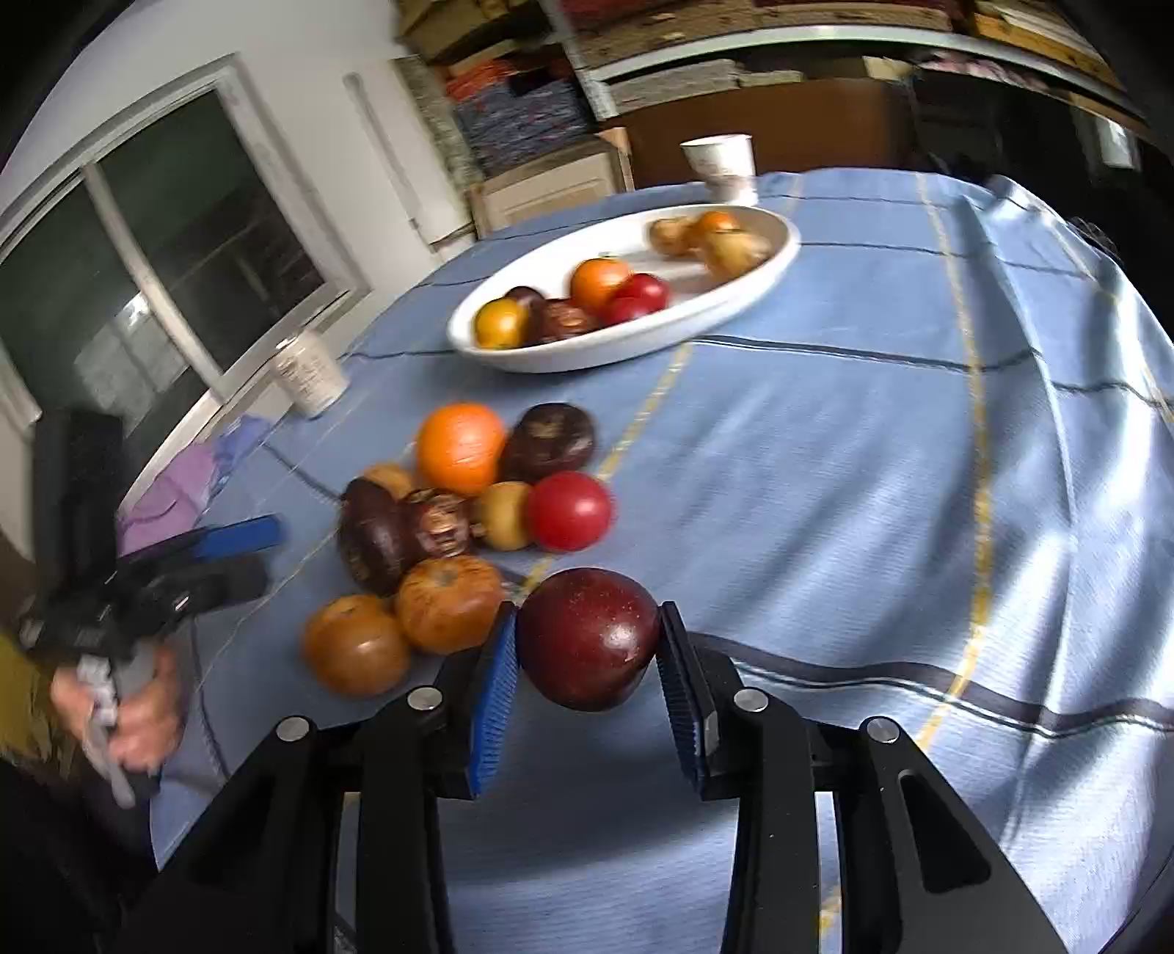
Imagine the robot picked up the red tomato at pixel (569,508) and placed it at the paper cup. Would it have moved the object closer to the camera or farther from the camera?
farther
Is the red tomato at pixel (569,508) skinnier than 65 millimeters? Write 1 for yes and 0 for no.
1
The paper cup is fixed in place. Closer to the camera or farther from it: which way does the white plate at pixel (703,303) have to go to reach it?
farther
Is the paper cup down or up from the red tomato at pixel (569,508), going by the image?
up
